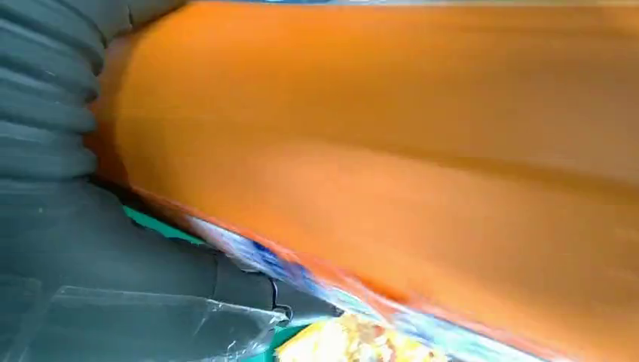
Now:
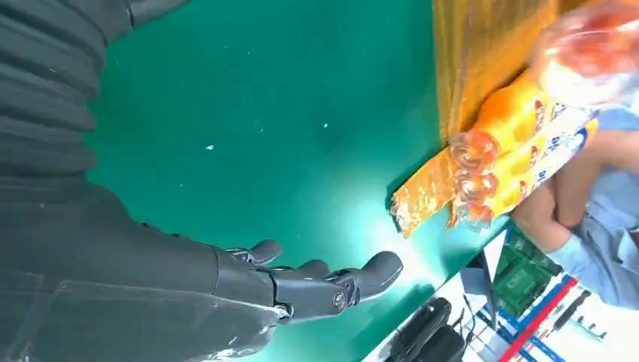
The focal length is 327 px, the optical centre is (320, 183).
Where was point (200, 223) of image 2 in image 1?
out of view
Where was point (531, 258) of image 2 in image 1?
out of view
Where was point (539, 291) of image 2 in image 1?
out of view
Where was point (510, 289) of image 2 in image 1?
out of view
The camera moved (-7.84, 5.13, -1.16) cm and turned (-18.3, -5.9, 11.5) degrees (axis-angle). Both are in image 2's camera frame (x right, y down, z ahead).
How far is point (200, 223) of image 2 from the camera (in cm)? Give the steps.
Match in image 1: out of view, so can't triangulate
Depth ≈ 28.7 cm
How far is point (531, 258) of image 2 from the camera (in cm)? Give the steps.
Match in image 1: out of view, so can't triangulate
Depth ≈ 208.7 cm
